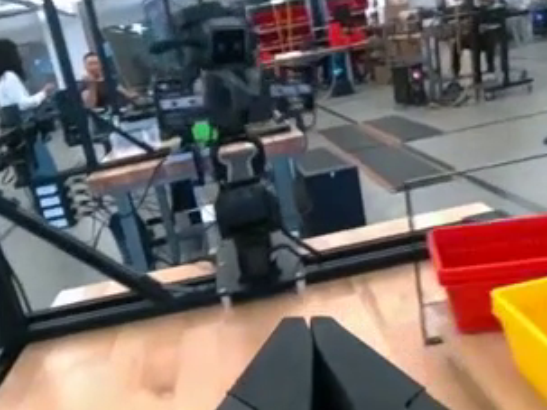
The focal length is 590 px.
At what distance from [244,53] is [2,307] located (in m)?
0.50

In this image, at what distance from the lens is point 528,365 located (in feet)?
1.44

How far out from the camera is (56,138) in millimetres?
2885

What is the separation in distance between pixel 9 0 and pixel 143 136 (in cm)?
288.1

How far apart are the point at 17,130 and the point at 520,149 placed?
3.58 meters

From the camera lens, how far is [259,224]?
0.83m

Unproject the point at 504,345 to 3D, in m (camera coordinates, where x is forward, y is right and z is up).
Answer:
(0.518, 0.206, -0.126)

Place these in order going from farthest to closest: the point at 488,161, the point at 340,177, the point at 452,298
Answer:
the point at 488,161 → the point at 340,177 → the point at 452,298

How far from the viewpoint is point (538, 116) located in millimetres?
5227

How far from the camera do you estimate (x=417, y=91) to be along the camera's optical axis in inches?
241.68

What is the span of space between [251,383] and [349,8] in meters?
6.07

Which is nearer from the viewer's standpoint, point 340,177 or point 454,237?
point 454,237

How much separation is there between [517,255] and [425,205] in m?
3.28

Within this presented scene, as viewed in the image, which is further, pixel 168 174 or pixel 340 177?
pixel 340 177

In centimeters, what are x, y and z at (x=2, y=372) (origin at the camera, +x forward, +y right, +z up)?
(77.1, -37.0, -22.9)

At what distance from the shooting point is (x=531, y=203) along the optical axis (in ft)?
11.44

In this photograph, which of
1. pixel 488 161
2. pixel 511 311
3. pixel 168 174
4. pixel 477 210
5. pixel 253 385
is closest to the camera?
pixel 253 385

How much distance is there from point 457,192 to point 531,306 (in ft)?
11.78

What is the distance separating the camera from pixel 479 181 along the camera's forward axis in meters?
4.09

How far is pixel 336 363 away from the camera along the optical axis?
85mm

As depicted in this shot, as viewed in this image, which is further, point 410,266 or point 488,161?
point 488,161

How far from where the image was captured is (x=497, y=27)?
587.1 cm

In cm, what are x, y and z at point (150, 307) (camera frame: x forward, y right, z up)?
(83.7, -17.9, -15.0)
